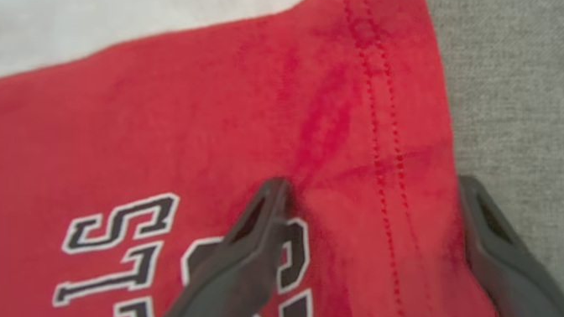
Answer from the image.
Query: The stitched hem at (395,174) and point (159,128): which of them is farther from the lens?
Result: point (159,128)
Query: Point (252,280) and point (44,58): which of them is farther from the lens?
Result: point (44,58)
Query: Point (513,255) and point (77,132): which of them is farther from the lens?
Result: point (77,132)
Query: Give the 3D distance separating point (93,14) and the stitched hem at (395,174).
Result: 9.5 centimeters
Query: What's the distance to point (209,110) from the camera position?
Result: 10.9 centimeters
Query: the depth at point (93,14)?
Result: 12.4 centimeters
Query: In the actual world, point (209,110) is how far from point (159,128)?
Result: 1.3 centimeters
Query: What is the distance between point (513,255) and point (252,280), measured point to point?
Result: 5.0 centimeters
